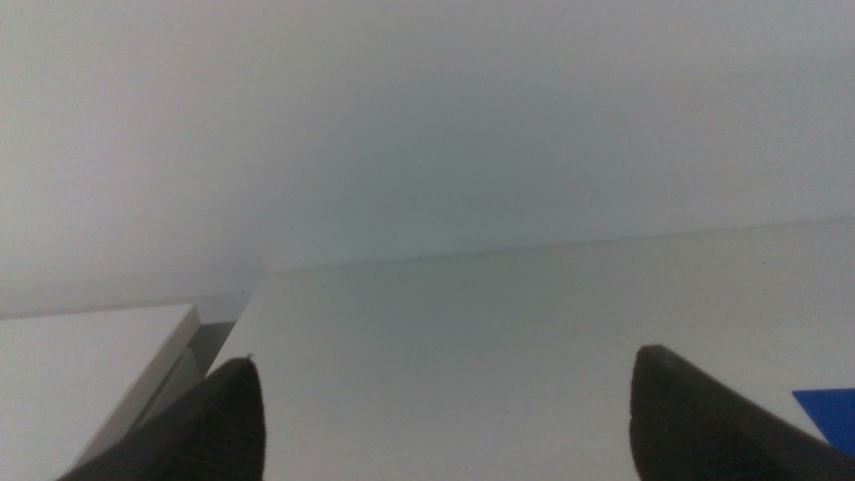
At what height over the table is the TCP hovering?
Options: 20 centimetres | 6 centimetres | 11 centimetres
20 centimetres

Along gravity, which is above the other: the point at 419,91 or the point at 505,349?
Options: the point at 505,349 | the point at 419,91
the point at 419,91

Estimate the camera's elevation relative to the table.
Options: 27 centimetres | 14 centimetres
27 centimetres

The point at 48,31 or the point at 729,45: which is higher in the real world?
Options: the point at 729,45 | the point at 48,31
the point at 48,31

